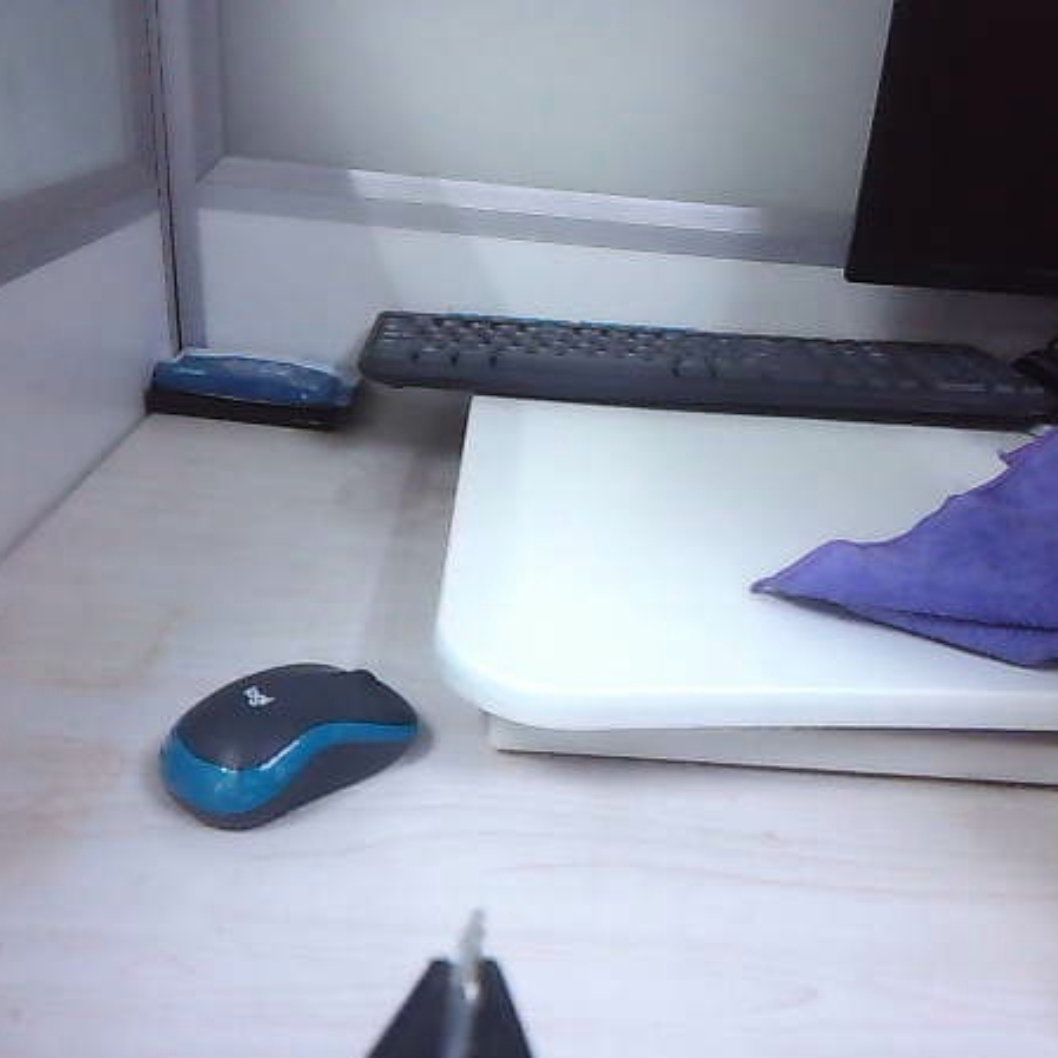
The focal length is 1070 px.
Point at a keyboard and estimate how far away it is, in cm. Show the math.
Position in the image: (651, 366)
Endpoints: (364, 349), (1044, 391)
Apparent size = sqrt((1044 - 364)^2 + (391 - 349)^2) = 681 px
Real size: about 43.8 cm
Depth = focal length * real size / apparent size = 1070 * 43.8 / 681 = 68.8 cm
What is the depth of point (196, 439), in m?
0.688
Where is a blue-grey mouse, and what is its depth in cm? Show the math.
Position in the image: (283, 736)
Endpoints: (169, 787), (390, 688)
Apparent size = sqrt((390 - 169)^2 + (787 - 688)^2) = 242 px
Real size: about 8.6 cm
Depth = focal length * real size / apparent size = 1070 * 8.6 / 242 = 38.0 cm
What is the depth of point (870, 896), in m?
0.378
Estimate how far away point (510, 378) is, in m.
0.664
